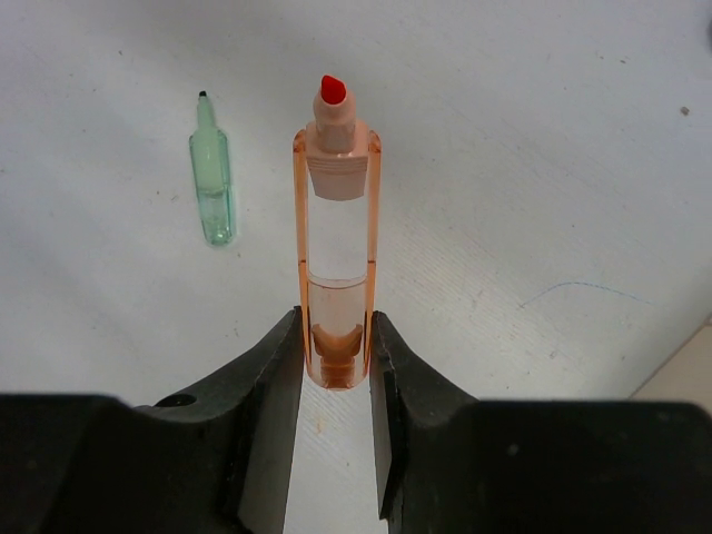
Estimate the pale green marker at <208, 141>'s real width, not how big it looks in the image. I need it in m. -> 0.025 meters.
What is the depth value of the pale green marker at <208, 141> (m)? -> 0.316 meters.
Before I go further, how long is the pale green marker at <208, 141> (m)? -> 0.118 meters.
